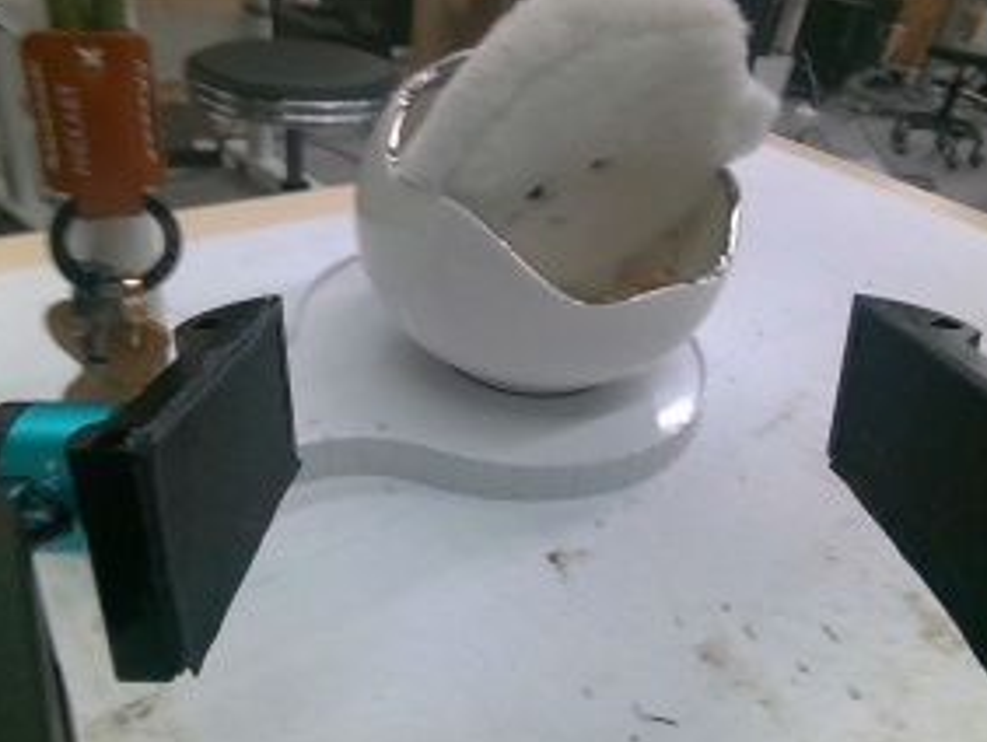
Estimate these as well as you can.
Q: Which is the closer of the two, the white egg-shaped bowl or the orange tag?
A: The orange tag is nearer the lens.
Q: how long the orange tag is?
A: Maybe 0.041 m.
